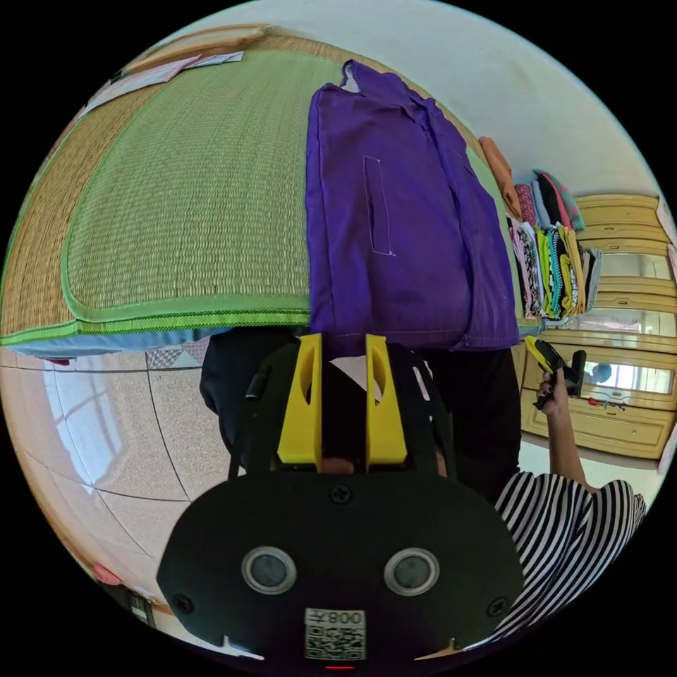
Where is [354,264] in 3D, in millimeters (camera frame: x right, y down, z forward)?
(14, -99, 230)

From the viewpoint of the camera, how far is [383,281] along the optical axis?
26.9 cm

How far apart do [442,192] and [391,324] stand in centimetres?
35.5

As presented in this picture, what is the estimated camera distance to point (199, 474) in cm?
66.5

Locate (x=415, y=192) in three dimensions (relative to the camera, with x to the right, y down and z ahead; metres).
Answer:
(0.138, -0.289, 0.295)

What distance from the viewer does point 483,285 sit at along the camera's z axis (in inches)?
16.23

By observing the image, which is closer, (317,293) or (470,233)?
(317,293)

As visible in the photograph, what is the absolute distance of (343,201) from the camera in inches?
8.84

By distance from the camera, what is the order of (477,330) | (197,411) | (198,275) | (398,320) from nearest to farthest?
(198,275) < (398,320) < (477,330) < (197,411)

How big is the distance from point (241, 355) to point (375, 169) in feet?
1.155

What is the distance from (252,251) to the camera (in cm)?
18.7

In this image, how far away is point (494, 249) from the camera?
456mm

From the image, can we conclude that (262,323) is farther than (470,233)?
No

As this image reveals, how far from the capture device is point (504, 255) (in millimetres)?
481

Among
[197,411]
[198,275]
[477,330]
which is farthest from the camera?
[197,411]

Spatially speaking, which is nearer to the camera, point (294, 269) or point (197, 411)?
point (294, 269)

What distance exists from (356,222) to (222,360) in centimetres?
24.3

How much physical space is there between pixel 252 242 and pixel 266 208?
0.168 feet

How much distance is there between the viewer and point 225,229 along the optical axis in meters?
0.171

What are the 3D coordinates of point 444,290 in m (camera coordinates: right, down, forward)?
(0.190, -0.103, 0.332)

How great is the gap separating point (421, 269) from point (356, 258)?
0.137 m

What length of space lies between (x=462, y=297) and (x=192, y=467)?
3.927ft

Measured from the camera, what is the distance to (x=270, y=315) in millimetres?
200
